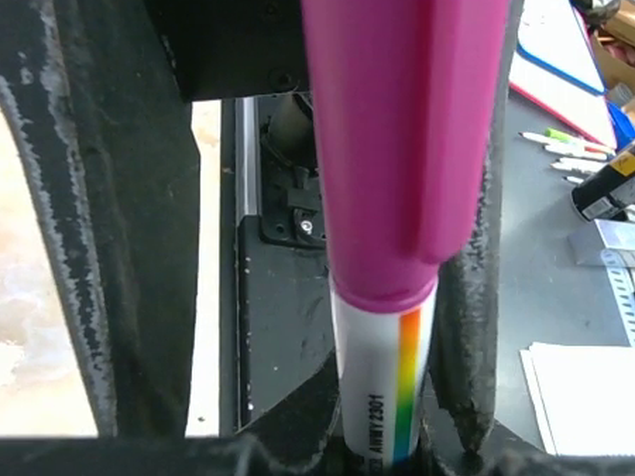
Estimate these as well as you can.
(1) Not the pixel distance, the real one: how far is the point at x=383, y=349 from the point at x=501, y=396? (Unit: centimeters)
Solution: Roughly 46.2 cm in a straight line.
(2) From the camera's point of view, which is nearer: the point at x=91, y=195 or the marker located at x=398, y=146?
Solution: Pretty sure it's the marker located at x=398, y=146.
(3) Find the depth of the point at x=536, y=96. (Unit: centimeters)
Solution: I'd estimate 75.2 cm.
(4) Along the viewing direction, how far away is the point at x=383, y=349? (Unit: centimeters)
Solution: The depth is 6.2 cm.
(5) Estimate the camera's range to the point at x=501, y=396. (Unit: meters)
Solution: The camera is 0.476 m from the point at x=501, y=396.
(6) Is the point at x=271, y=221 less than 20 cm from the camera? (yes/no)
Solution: no
